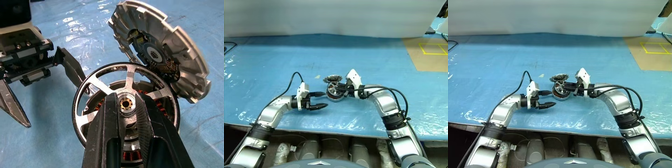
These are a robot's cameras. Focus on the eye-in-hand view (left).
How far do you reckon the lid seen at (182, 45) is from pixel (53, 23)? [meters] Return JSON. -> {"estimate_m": 0.428}
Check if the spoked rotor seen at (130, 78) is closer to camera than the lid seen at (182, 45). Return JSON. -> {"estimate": false}
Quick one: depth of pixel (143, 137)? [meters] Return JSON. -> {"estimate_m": 0.073}
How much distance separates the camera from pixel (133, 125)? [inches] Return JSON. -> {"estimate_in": 3.9}
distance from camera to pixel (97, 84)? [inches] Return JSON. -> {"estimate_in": 4.5}
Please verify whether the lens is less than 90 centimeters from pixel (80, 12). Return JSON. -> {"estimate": true}
